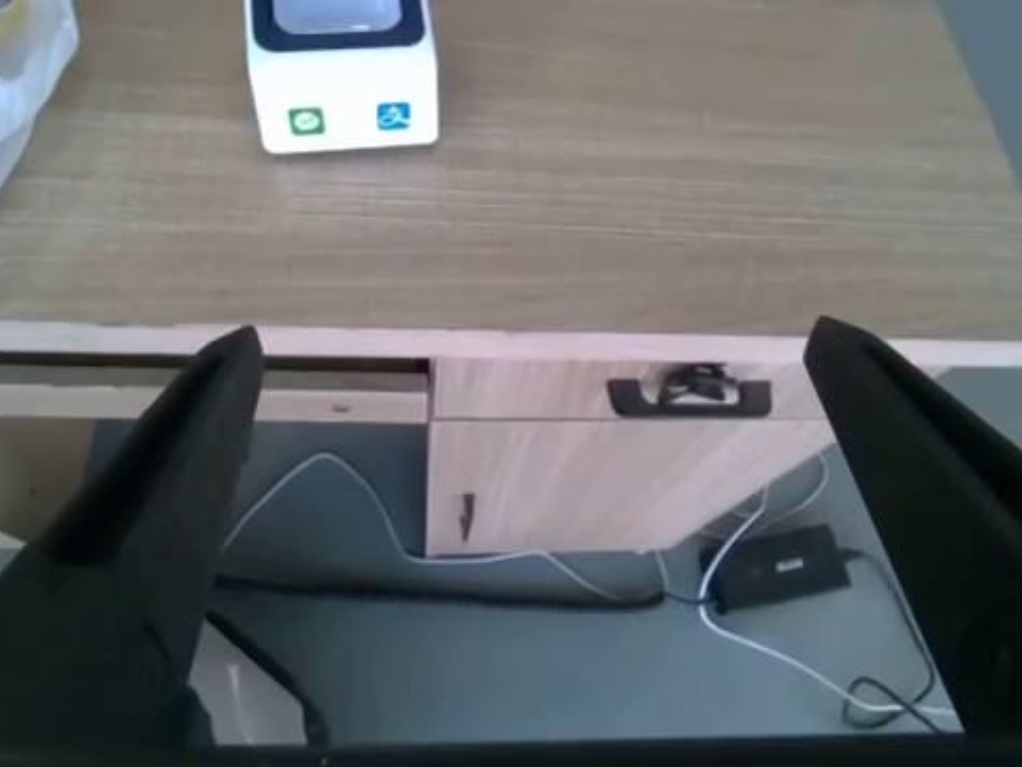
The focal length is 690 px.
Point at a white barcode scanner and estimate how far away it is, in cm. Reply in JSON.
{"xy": [339, 52], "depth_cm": 33.5}
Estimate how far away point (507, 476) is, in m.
0.580
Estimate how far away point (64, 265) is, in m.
0.340
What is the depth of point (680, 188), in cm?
38.9
